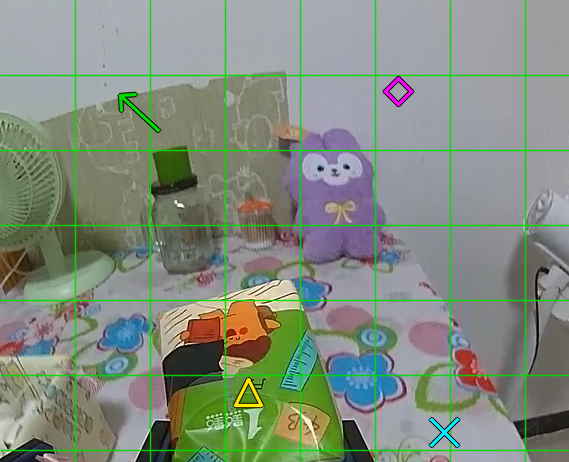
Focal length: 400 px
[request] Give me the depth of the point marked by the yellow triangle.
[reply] about 10.6 centimetres
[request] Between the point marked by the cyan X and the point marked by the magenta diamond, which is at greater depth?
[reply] the point marked by the magenta diamond
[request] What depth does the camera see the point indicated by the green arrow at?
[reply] about 64.0 centimetres
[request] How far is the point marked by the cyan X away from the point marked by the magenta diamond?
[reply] about 55.6 centimetres
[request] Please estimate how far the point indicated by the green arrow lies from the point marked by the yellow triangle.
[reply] about 66.5 centimetres
